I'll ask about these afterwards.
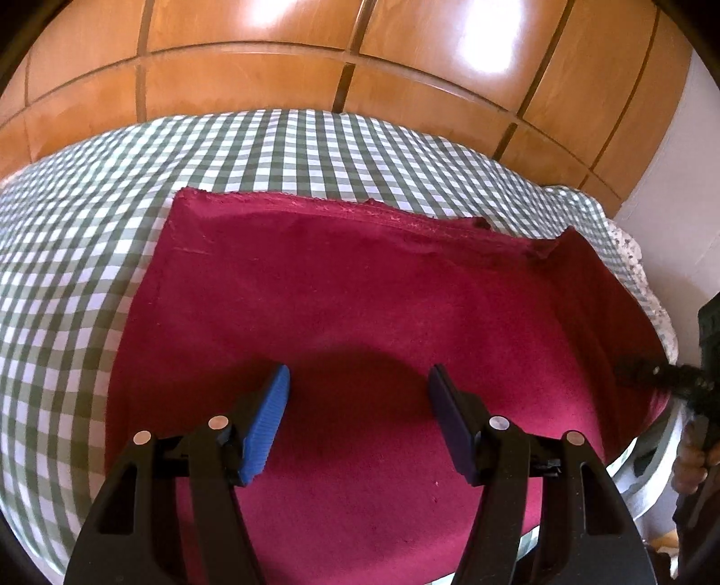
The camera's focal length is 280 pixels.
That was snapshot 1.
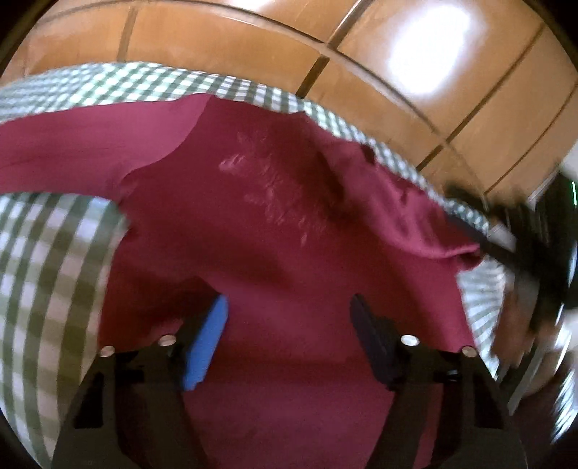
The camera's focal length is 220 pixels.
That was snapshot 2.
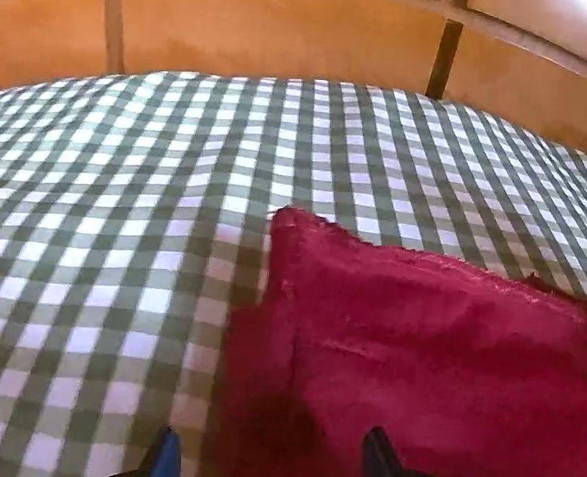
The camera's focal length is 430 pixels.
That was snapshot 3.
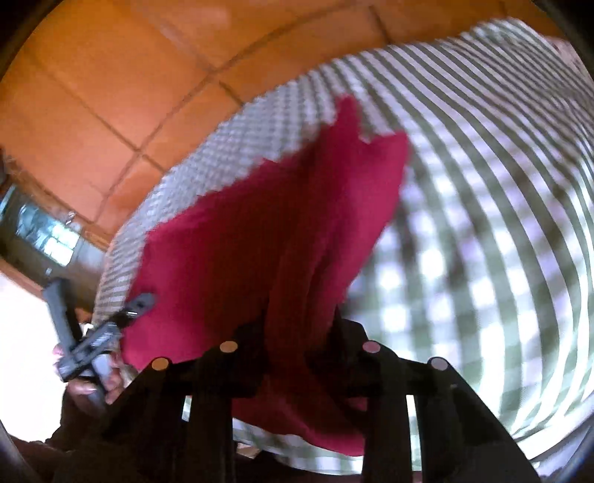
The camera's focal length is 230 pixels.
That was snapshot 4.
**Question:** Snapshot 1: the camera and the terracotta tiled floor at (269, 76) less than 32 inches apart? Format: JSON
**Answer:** {"result": true}

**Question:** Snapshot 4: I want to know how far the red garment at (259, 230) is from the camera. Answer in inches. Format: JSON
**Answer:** {"result_in": 9.1}

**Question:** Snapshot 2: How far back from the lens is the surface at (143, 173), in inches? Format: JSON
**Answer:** {"result_in": 5.0}

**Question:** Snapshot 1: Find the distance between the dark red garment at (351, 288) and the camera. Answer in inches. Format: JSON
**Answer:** {"result_in": 6.2}

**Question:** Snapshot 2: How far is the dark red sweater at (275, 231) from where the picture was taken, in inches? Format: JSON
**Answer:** {"result_in": 6.4}

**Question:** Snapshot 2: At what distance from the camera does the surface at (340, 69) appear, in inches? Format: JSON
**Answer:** {"result_in": 12.7}

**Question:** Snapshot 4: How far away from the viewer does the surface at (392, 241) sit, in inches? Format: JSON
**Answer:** {"result_in": 6.5}

